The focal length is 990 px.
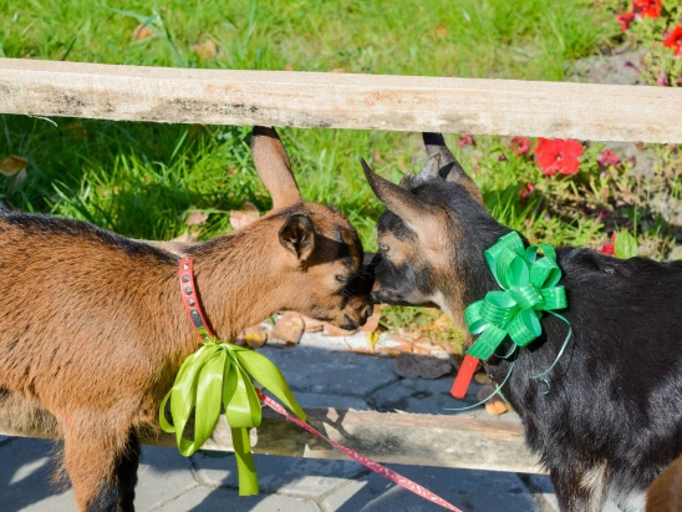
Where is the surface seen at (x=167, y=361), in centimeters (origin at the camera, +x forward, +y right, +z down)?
(347, -61, 37)

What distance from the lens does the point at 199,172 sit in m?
5.78

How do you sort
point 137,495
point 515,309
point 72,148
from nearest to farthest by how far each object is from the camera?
point 515,309, point 137,495, point 72,148

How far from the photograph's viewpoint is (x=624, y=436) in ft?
11.1

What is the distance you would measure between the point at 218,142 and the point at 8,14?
205 cm

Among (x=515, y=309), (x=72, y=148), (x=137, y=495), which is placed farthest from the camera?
(x=72, y=148)

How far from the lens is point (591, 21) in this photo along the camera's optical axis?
6.41 m

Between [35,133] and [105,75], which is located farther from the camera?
[35,133]

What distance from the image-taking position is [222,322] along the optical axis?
3.56 metres

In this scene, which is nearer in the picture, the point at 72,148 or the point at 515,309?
the point at 515,309

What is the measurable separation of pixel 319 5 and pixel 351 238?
3.58 m

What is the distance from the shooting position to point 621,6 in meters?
6.45

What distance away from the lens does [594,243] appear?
549cm

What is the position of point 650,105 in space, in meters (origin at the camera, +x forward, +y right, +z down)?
(3.47, 1.09, -0.53)

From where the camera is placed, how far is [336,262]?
3571mm

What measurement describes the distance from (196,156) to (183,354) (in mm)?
2564

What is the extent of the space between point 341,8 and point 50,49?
1.96 metres

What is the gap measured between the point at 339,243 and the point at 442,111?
0.61 metres

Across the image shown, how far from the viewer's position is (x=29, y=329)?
3.45 m

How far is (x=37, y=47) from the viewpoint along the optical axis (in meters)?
6.50

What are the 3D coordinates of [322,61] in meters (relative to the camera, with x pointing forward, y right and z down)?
(6.35, -0.12, -1.25)

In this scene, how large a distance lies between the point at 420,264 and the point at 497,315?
1.35 feet

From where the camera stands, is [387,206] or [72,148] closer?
[387,206]
